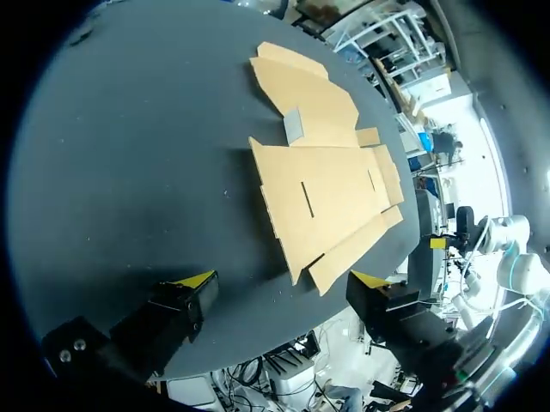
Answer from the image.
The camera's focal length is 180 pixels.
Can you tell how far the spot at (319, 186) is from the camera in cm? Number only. 23
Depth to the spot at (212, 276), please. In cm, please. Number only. 10
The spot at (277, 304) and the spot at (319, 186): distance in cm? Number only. 15
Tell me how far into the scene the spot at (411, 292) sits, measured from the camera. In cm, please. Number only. 6
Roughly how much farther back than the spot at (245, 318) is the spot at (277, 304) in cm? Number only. 2
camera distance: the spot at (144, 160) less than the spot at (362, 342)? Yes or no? Yes
